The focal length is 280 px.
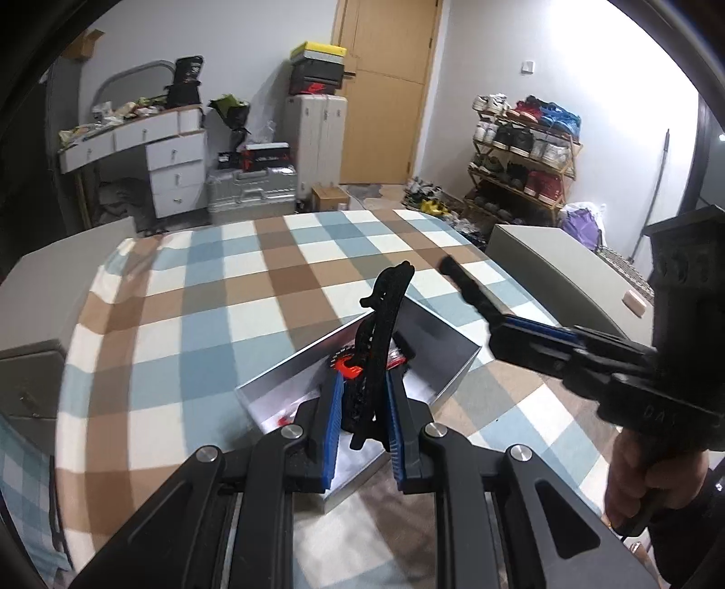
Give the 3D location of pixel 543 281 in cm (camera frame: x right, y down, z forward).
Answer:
(34.6, -5.5, 45.5)

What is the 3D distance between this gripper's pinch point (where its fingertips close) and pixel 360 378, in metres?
0.014

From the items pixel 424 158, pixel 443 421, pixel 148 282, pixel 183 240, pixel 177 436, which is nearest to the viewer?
pixel 177 436

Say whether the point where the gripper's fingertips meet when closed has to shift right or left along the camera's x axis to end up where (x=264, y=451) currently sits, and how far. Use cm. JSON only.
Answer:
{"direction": "left", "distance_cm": 2.8}

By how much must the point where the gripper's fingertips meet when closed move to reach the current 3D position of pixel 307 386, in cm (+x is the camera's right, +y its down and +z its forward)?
(-5.0, 3.4, 10.9)

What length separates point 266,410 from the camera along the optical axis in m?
0.208

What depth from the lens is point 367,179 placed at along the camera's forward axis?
2.229 metres

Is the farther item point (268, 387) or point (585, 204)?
point (585, 204)

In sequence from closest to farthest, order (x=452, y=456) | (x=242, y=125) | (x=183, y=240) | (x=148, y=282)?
1. (x=452, y=456)
2. (x=148, y=282)
3. (x=183, y=240)
4. (x=242, y=125)

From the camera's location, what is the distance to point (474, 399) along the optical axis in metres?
0.262

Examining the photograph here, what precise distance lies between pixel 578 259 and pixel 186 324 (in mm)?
753

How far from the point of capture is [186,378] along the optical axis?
234mm

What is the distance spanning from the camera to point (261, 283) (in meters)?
0.363

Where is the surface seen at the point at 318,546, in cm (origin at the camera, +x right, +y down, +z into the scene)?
(-3.2, 16.9, 14.5)

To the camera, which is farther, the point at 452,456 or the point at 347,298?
the point at 347,298

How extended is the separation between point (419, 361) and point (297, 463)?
0.226m

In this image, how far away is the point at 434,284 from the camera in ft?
1.355

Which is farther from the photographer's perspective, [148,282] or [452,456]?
[148,282]

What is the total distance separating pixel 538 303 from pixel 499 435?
28.5 centimetres

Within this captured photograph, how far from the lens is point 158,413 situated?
0.645ft

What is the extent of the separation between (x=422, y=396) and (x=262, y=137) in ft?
5.641

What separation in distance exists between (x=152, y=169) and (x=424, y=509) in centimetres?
175.6

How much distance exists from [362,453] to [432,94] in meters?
2.658

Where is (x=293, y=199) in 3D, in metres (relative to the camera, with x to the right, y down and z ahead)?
(-0.372, -0.589, 1.371)

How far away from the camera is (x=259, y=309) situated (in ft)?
1.062

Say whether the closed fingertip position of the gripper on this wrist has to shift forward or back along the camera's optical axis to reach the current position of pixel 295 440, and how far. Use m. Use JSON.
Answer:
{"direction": "back", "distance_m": 0.057}

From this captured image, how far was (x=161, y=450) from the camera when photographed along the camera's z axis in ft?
0.563
